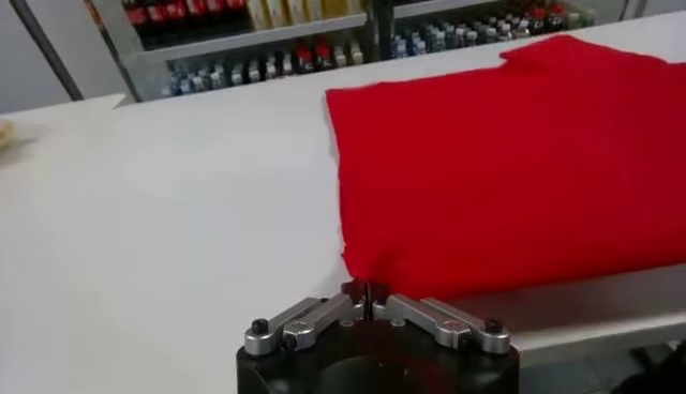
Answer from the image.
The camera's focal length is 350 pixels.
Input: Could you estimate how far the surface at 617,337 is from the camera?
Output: 25.3 centimetres
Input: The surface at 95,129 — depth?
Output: 63.3 centimetres
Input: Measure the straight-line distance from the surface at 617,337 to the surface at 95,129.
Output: 78.3 centimetres
